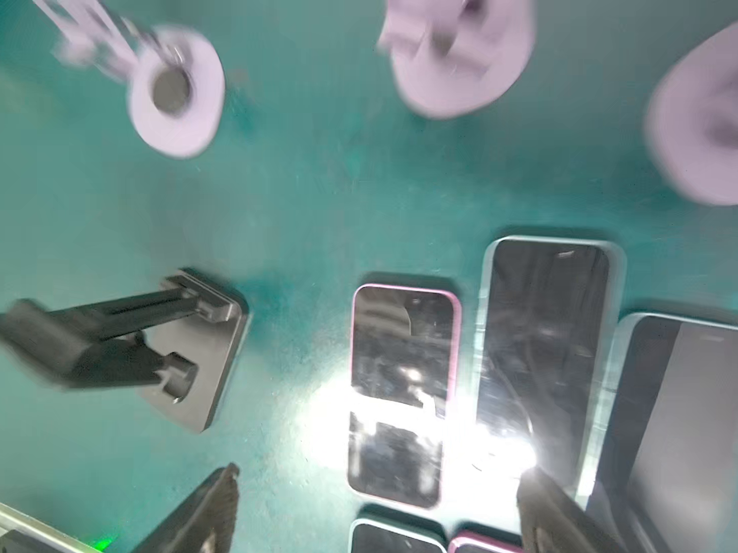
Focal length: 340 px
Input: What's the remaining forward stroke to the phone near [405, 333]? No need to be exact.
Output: around 5 inches
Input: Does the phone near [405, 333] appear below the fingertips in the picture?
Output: no
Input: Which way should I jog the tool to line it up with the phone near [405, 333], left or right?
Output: right
